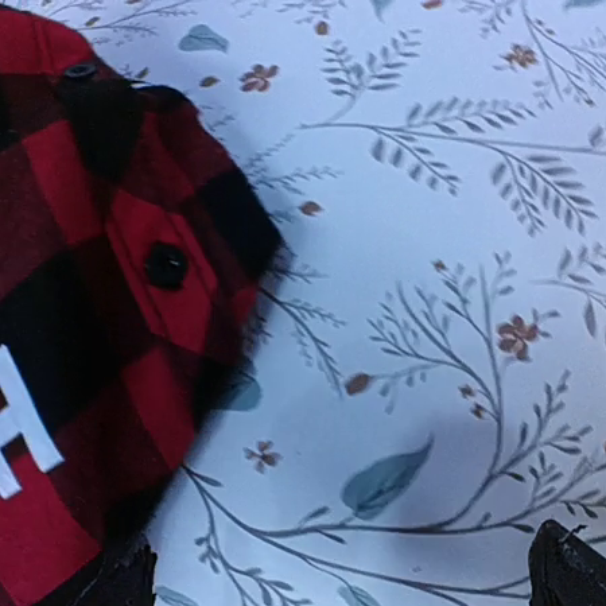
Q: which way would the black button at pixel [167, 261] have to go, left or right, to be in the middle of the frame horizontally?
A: right
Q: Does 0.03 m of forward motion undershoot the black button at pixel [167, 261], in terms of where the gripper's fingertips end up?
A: yes
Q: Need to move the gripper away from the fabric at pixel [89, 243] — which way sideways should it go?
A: right
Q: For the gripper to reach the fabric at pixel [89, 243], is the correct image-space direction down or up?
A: up
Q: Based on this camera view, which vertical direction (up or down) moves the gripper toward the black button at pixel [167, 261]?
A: up
